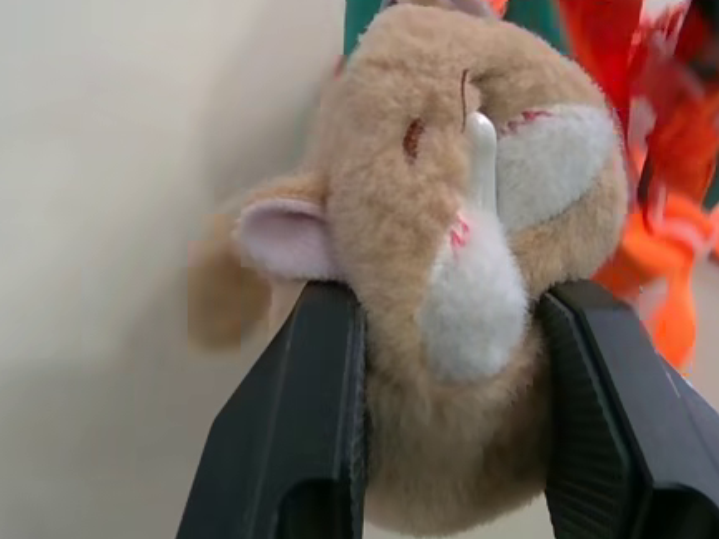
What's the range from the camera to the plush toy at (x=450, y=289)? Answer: 3.0 inches
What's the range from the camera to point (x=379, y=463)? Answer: 3.0 inches
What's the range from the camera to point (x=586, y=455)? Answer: 2.7 inches
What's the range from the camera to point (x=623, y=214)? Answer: 3.6 inches
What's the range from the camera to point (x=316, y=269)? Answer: 3.2 inches
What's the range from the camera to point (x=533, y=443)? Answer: 3.1 inches
